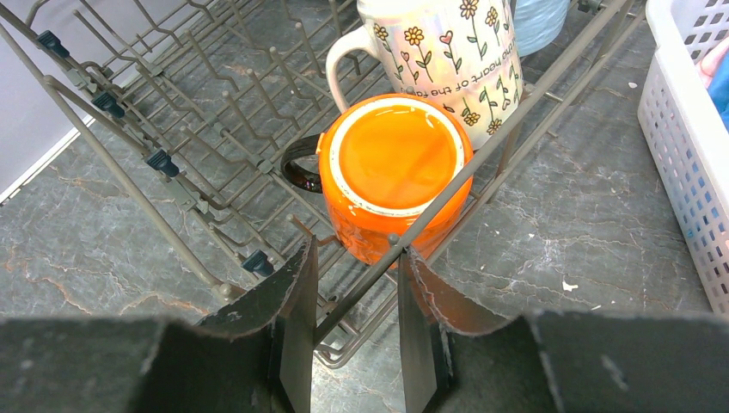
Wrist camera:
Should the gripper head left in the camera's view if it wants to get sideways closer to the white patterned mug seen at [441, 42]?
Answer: no
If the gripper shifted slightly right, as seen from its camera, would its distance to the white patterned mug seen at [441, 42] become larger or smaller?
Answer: smaller
